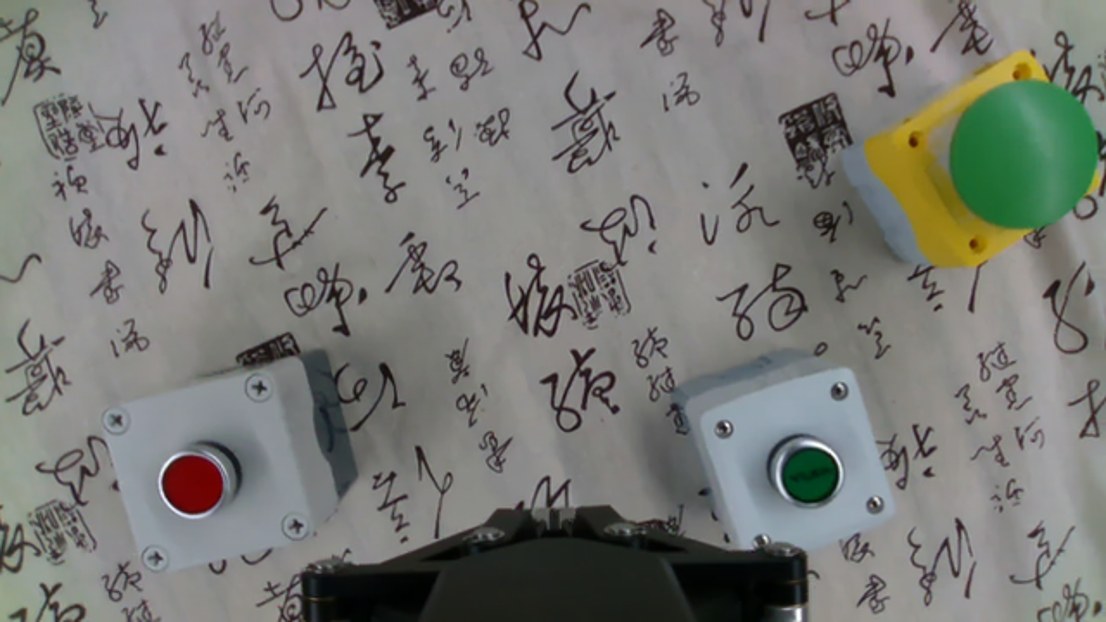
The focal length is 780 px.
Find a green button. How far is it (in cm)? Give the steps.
Position in the image: (813, 474)
Edge pixels: (784, 470), (838, 481)
Apparent span = sqrt((838 - 784)**2 + (481 - 470)**2) = 55 px
Actual span ~ 2.3 cm
Depth = focal length * actual span / apparent span = 780 * 2.3 / 55 = 32.6 cm
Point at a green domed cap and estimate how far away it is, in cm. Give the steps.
Position in the image: (1023, 152)
Edge pixels: (1023, 82), (1023, 227)
Apparent span = 227 - 82 = 145 px
Actual span ~ 5.8 cm
Depth = focal length * actual span / apparent span = 780 * 5.8 / 145 = 31.2 cm
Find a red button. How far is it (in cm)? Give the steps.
Position in the image: (194, 486)
Edge pixels: (161, 485), (225, 485)
Apparent span = 225 - 161 = 64 px
Actual span ~ 2.5 cm
Depth = focal length * actual span / apparent span = 780 * 2.5 / 64 = 30.5 cm
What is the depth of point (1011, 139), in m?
0.313
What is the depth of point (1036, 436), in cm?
40.7
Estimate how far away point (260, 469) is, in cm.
32.0
